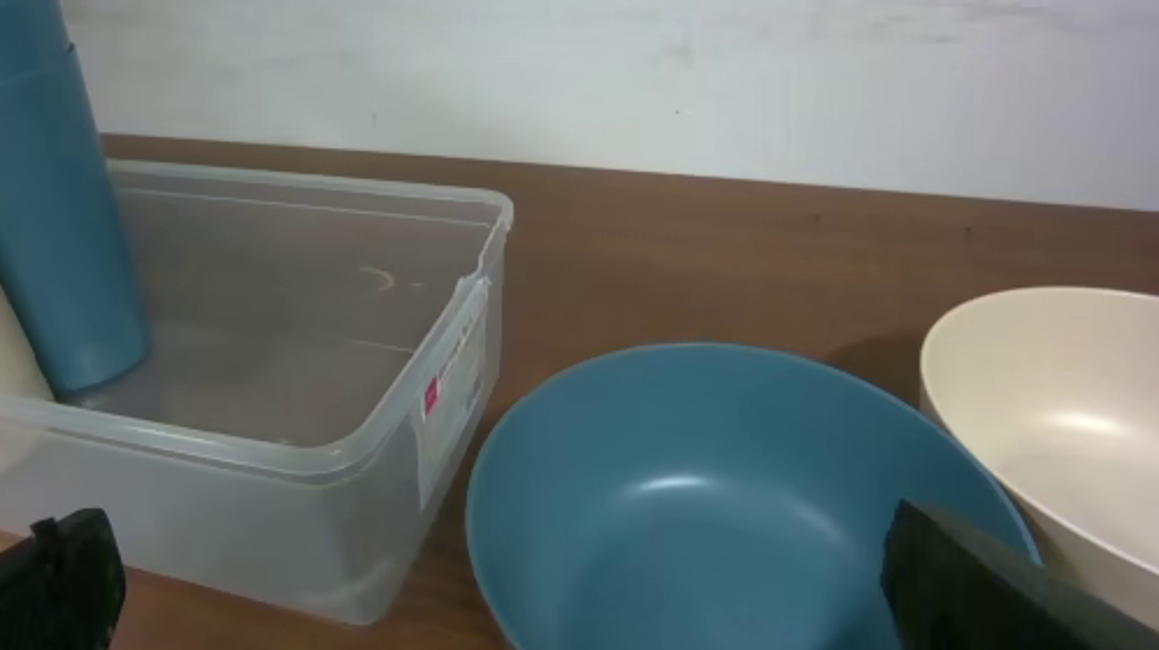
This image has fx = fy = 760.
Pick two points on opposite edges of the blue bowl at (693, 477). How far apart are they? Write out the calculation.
Actual span ~ 16.5 cm
Edges: (468, 518), (1020, 518)
Apparent span = 1020 - 468 = 552 px
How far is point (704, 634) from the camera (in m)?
0.26
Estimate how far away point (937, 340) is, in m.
0.30
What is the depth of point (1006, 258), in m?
0.48
